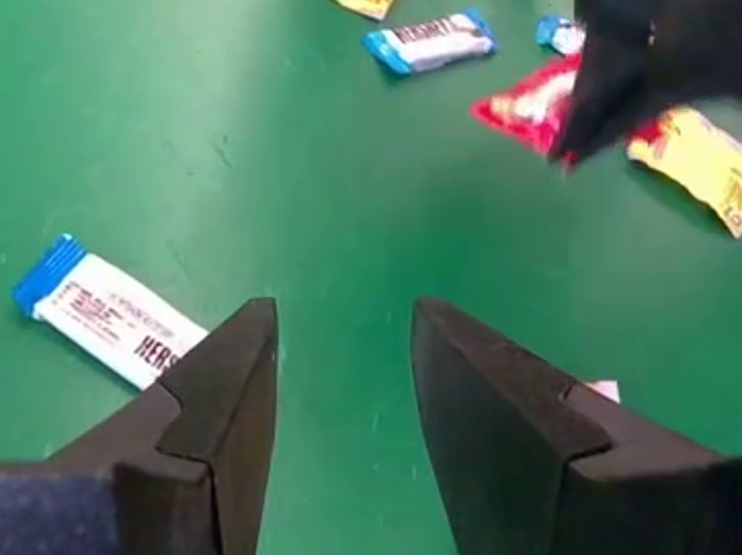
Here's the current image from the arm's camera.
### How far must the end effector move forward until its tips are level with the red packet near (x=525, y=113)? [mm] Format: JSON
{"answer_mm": 259}

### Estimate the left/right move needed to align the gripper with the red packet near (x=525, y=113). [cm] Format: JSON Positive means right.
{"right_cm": 11.5}

